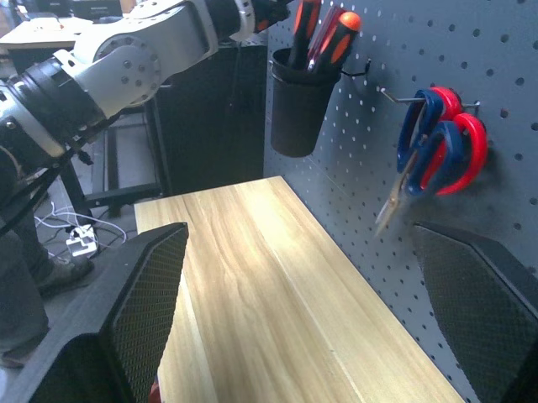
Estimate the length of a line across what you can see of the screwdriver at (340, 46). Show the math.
Actual span ≈ 2.7 cm
Edges: (324, 39), (350, 50)
Span in pixels = √((350 - 324)² + (50 - 39)²) = 28 px
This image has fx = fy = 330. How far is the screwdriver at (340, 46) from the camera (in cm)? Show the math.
Depth = focal length · actual span / span in pixels = 330 · 2.7 / 28 = 31.8 cm
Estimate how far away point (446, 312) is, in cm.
8.5
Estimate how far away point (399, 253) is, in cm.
37.3
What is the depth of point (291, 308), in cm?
41.6
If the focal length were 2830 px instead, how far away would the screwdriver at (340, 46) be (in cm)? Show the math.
Depth = focal length · actual span / span in pixels = 2830 · 2.7 / 28 = 272.9 cm
